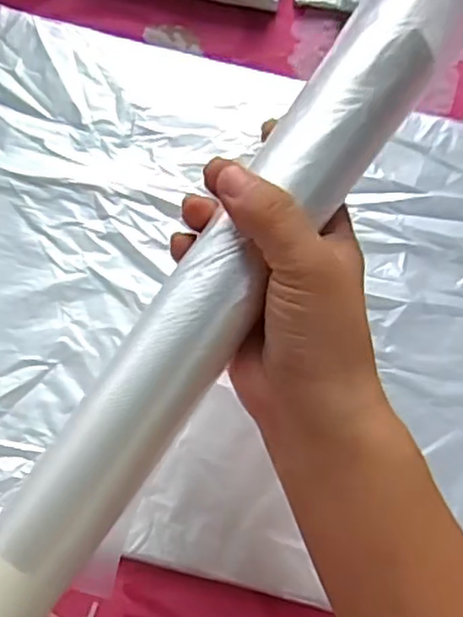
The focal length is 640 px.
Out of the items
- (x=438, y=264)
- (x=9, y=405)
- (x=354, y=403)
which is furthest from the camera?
(x=438, y=264)

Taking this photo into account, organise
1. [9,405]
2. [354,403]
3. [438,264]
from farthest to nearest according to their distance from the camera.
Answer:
[438,264]
[9,405]
[354,403]

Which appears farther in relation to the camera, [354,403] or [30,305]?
[30,305]

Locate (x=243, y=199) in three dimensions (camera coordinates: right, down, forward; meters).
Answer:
(0.004, -0.039, 0.250)

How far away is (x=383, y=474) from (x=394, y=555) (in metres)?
0.031

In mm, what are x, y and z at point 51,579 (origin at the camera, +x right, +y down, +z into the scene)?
(-70, 106, 233)

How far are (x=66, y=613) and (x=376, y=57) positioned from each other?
31.0 cm

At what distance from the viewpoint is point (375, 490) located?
0.240 m

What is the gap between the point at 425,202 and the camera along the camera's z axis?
424 millimetres

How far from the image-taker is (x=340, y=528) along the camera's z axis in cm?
24.8

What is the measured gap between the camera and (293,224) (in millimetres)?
244

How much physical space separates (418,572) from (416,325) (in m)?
0.188

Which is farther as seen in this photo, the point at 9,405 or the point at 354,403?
the point at 9,405

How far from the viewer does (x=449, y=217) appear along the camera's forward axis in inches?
16.65

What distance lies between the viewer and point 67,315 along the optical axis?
1.245ft

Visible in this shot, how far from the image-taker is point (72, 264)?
39.1cm

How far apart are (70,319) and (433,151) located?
24.8cm

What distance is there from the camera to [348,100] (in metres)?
0.276

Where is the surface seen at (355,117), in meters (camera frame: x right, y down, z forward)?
(0.048, -0.073, 0.276)

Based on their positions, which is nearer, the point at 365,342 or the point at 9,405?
the point at 365,342

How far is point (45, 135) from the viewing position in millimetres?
417

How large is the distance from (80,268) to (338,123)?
7.21 inches

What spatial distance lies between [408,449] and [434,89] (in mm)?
286
